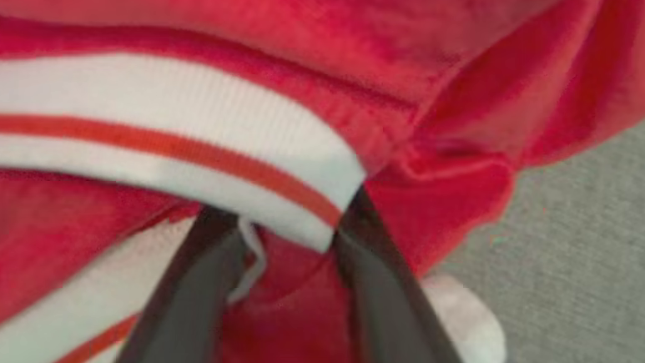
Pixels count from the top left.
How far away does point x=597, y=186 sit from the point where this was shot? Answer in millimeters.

111

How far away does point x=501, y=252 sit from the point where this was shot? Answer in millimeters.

106

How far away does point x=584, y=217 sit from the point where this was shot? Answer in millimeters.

110

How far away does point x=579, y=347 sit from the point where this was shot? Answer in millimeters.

108

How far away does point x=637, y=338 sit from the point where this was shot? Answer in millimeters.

110

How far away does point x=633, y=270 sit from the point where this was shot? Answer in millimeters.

111

